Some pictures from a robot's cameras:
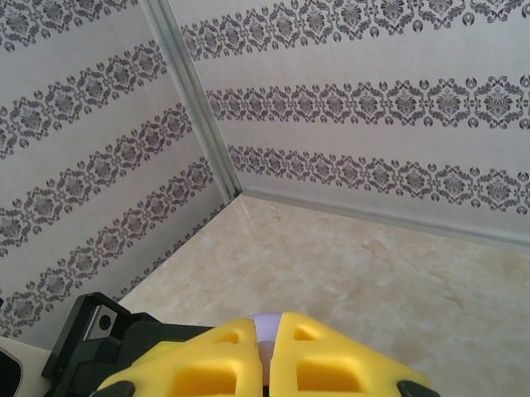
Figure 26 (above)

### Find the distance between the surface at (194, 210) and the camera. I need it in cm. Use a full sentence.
The distance from the camera to the surface at (194, 210) is 90.8 cm.

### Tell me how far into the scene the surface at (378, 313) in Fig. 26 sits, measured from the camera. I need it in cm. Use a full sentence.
The surface at (378, 313) in Fig. 26 has a depth from the camera of 53.4 cm.

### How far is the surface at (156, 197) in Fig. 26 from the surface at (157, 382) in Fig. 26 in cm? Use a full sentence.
As the crow flies, the surface at (156, 197) in Fig. 26 to the surface at (157, 382) in Fig. 26 is 79.4 cm.

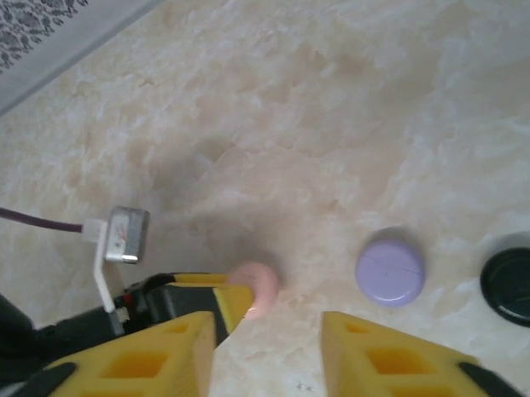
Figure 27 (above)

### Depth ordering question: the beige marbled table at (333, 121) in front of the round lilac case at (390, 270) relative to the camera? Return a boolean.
false

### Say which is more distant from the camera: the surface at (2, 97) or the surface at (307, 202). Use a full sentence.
Between the surface at (307, 202) and the surface at (2, 97), the one that lies farther from the camera is the surface at (2, 97).

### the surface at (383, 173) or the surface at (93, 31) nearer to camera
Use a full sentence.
Checking the surface at (383, 173) against the surface at (93, 31), the one with less depth is the surface at (383, 173).

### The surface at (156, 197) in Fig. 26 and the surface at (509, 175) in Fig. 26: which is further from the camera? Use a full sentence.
Of the surface at (156, 197) in Fig. 26 and the surface at (509, 175) in Fig. 26, the more remote from the camera is the surface at (156, 197) in Fig. 26.

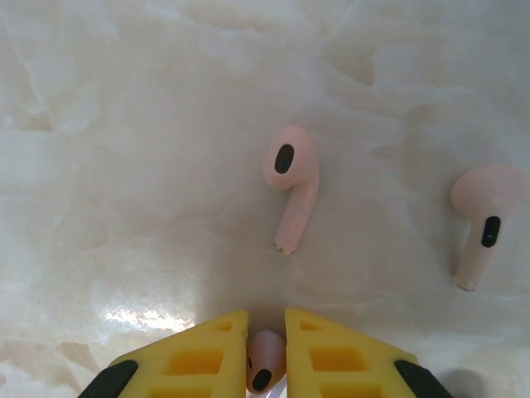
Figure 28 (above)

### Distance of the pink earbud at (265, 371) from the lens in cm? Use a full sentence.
The photo places the pink earbud at (265, 371) at a depth of 8.7 cm.

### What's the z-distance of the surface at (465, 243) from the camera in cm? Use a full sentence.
From the lens, the surface at (465, 243) is about 8.8 cm away.

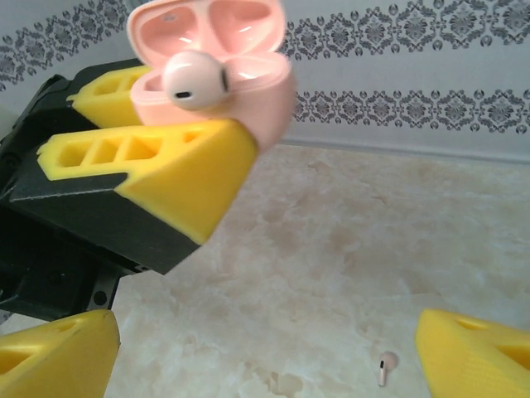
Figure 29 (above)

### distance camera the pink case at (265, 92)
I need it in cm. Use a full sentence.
The distance from the camera to the pink case at (265, 92) comes out to 9.0 cm.

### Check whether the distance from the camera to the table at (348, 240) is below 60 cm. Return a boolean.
true

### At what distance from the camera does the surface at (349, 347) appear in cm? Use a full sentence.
Relative to the camera, the surface at (349, 347) sits at a depth of 37.0 cm.

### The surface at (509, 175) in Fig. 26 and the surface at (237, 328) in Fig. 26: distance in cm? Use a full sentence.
The surface at (237, 328) in Fig. 26 lies at a distance from the surface at (509, 175) in Fig. 26 of about 56.2 cm.

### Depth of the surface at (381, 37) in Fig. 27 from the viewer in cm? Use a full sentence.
The distance from the camera to the surface at (381, 37) in Fig. 27 is 29.8 cm.

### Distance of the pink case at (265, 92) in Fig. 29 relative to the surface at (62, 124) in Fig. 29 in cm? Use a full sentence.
Going straight from the surface at (62, 124) in Fig. 29 to the pink case at (265, 92) in Fig. 29 covers 8.1 cm.

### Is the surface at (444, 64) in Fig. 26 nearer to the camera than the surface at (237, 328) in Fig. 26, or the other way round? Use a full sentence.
Between the surface at (237, 328) in Fig. 26 and the surface at (444, 64) in Fig. 26, the lens is nearest to the surface at (237, 328) in Fig. 26.

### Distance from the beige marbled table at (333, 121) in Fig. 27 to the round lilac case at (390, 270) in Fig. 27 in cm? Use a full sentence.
The vector from the round lilac case at (390, 270) in Fig. 27 to the beige marbled table at (333, 121) in Fig. 27 has a length of 14.2 cm.

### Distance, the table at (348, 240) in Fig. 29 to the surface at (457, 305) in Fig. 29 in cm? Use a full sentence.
The real-world distance between the table at (348, 240) in Fig. 29 and the surface at (457, 305) in Fig. 29 is approximately 16.1 cm.

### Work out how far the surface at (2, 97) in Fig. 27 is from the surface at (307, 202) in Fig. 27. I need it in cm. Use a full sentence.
The Euclidean distance from the surface at (2, 97) in Fig. 27 to the surface at (307, 202) in Fig. 27 measures 68.3 cm.

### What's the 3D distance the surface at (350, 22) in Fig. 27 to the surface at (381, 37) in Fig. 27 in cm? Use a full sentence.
From the surface at (350, 22) in Fig. 27 to the surface at (381, 37) in Fig. 27 it is 3.7 cm.

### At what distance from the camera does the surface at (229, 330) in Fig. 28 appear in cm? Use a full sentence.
The z-distance from the camera to the surface at (229, 330) in Fig. 28 is 7.8 cm.

